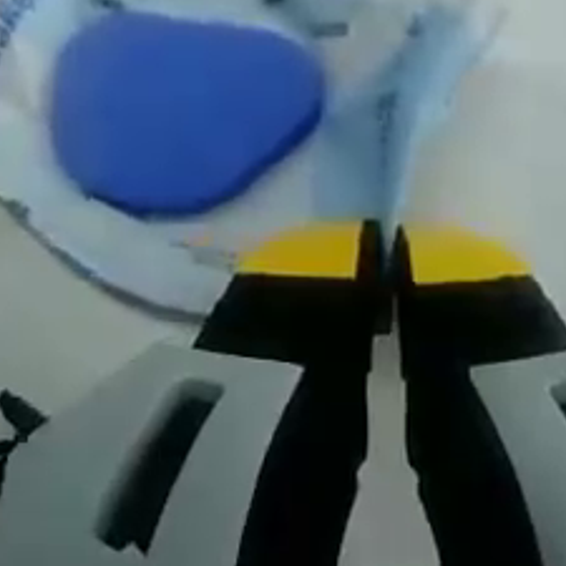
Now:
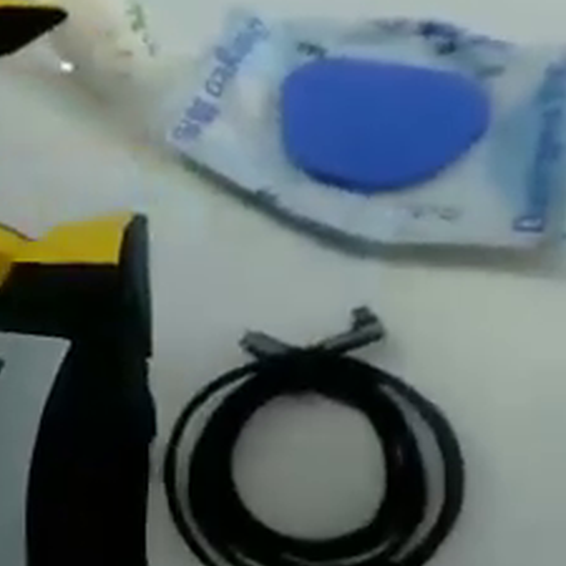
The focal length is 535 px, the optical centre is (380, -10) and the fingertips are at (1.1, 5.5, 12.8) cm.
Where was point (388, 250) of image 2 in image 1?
[170, 308]
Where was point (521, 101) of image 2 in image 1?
[369, 80]
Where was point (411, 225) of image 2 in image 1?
[191, 273]
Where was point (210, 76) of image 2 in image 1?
out of view
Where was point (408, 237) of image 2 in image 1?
[186, 294]
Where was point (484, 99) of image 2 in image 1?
[317, 75]
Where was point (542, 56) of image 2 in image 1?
[399, 4]
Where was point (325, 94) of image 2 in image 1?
[110, 67]
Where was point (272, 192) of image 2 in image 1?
[23, 208]
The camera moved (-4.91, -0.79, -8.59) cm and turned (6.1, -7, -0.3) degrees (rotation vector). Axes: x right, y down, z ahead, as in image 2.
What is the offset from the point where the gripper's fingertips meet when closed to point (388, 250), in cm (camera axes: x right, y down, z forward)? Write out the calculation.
Match in image 1: (170, 308)
Lens distortion: too large to triangulate
Depth by eye ≈ 20.8 cm
Right of the camera ≈ 0.3 cm
Down from the camera ≈ 11.1 cm
Offset = (right, down, depth) − fingertips = (0.3, 11.1, 20.8) − (1.1, 5.5, 12.8) = (-0.8, 5.6, 8.0) cm
Would closing now pinch that exact spot? no
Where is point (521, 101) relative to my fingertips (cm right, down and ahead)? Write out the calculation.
Match in image 1: (369, 80)
Lens distortion: too large to triangulate
Depth by eye ≈ 23.9 cm
Right of the camera ≈ 6.6 cm
Down from the camera ≈ 5.2 cm
Offset = (right, down, depth) − fingertips = (6.6, 5.2, 23.9) − (1.1, 5.5, 12.8) = (5.5, -0.3, 11.1) cm
Would closing now pinch that exact spot? no
